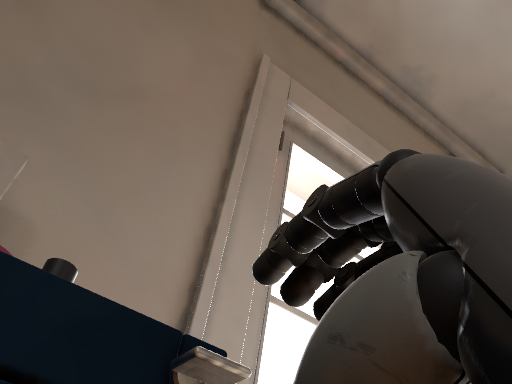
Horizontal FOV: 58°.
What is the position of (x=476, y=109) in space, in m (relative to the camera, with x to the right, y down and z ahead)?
(1.056, -0.395, 2.219)

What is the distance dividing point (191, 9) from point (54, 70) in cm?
63.5

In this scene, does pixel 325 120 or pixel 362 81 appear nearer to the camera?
pixel 325 120

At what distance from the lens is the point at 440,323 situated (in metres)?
0.07

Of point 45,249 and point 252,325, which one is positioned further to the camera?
point 252,325

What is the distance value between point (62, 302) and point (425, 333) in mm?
138

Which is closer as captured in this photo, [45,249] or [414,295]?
[414,295]

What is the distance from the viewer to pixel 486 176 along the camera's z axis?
0.09 metres

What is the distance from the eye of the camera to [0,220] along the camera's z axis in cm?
84.2

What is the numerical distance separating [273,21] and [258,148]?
0.77 meters

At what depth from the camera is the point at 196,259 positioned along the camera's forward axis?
1061mm

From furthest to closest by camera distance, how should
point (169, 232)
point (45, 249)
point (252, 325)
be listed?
point (252, 325) > point (169, 232) > point (45, 249)

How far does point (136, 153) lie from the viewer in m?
1.11

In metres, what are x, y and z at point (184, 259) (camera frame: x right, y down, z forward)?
(-0.161, 0.152, 1.041)

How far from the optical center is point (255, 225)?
3.935 feet

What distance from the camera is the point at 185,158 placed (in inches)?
47.23

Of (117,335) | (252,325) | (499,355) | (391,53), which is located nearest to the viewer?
(499,355)

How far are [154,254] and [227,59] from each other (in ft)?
2.63

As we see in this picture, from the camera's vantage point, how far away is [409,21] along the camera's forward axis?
196.1 cm

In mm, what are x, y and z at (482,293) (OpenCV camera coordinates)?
(32, 14, 65)

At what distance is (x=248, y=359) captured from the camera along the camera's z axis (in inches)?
42.38

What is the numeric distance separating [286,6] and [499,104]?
1.11 meters
